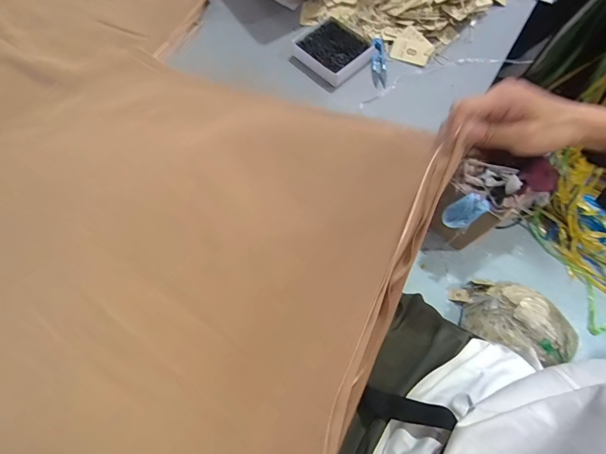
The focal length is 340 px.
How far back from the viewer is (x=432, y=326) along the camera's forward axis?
0.504 m

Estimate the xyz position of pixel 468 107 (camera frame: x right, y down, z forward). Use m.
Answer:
(0.162, -0.118, 0.339)

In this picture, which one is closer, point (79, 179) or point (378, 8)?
point (79, 179)

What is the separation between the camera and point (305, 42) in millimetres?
583

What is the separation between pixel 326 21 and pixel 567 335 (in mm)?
1059

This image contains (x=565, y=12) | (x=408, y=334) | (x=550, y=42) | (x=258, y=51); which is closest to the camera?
(x=408, y=334)

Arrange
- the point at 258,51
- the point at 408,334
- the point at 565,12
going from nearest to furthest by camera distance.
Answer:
the point at 408,334 < the point at 258,51 < the point at 565,12

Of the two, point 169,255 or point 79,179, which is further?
point 79,179

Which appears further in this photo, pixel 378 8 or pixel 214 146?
pixel 378 8

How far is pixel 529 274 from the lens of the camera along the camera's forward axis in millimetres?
1196

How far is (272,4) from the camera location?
2.152 feet

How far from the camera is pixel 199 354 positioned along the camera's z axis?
1.142ft

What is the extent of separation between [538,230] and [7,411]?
4.719ft

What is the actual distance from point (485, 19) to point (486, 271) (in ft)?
2.694

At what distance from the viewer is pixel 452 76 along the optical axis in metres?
0.595

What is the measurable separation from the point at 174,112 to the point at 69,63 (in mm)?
251

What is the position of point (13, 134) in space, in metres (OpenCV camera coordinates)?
(-0.417, -0.134, 0.497)

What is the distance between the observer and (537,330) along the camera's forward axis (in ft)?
3.109

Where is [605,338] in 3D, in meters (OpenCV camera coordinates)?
(0.965, 0.357, 1.101)

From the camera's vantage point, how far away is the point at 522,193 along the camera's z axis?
1001mm

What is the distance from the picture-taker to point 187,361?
344 millimetres

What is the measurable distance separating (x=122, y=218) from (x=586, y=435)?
1.580 feet

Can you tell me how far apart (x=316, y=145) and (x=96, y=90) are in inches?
14.44
